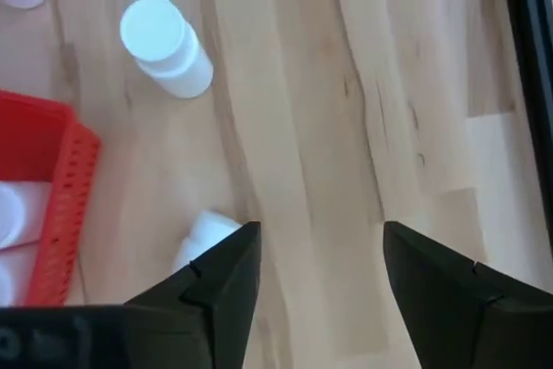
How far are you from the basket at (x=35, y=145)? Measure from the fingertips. 24.8 cm
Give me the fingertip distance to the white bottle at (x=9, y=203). 19.3 cm
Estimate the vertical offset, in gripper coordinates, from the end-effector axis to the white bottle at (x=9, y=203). down by 2.2 cm
